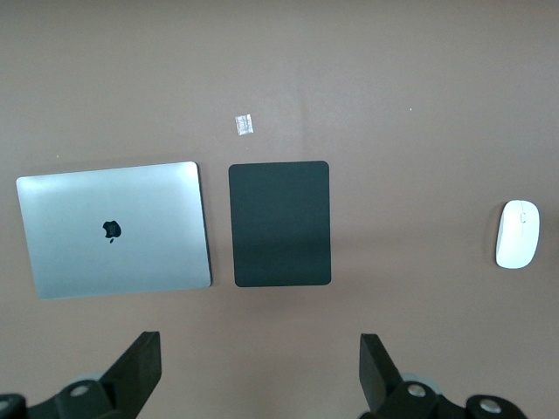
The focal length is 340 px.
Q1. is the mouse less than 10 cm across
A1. Yes

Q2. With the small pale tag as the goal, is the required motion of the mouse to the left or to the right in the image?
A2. Left

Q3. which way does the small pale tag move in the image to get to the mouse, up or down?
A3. Down

